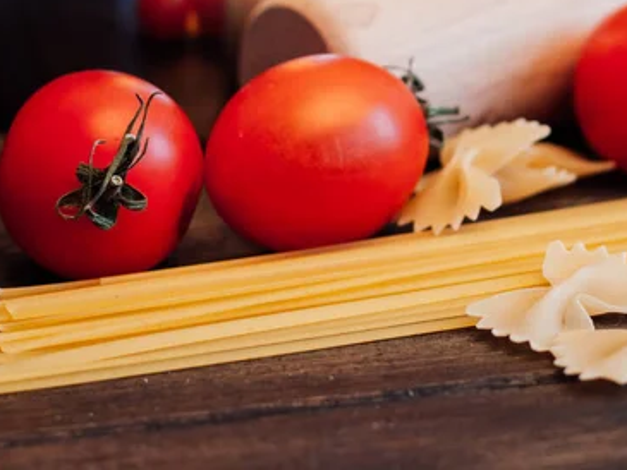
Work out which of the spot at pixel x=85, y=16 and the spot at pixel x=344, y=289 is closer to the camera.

spot at pixel x=344, y=289

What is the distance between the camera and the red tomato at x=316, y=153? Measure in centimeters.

43.1

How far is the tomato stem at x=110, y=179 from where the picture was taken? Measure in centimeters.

40.8

